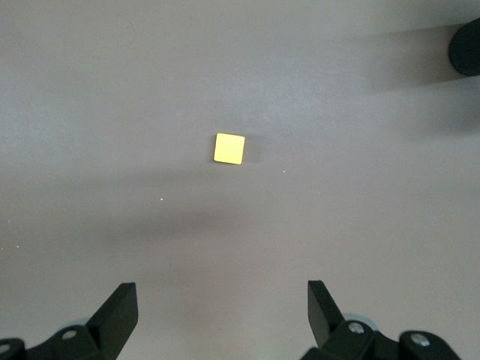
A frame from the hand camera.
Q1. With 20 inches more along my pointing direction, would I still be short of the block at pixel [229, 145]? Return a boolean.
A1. false

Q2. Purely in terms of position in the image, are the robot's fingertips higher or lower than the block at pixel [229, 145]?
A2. lower

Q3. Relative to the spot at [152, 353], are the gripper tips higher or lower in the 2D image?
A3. higher

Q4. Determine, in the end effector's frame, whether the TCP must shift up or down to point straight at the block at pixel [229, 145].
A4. up

